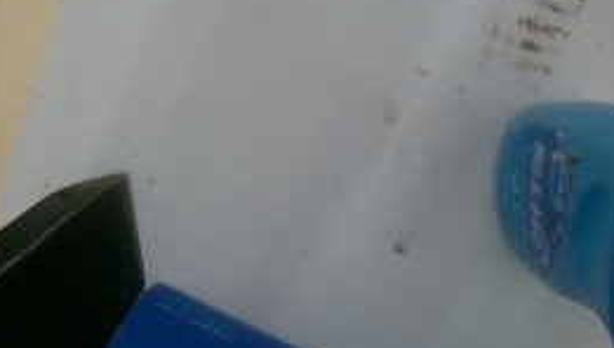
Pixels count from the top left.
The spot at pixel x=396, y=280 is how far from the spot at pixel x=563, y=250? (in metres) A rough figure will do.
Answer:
0.14 metres
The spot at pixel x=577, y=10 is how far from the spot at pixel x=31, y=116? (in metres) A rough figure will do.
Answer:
0.33 metres
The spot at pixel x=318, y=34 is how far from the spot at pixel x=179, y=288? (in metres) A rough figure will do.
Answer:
0.18 metres
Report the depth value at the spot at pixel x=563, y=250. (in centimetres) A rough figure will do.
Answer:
18 centimetres
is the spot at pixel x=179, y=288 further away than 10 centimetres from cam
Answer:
yes
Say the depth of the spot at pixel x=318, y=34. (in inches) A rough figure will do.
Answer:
11 inches
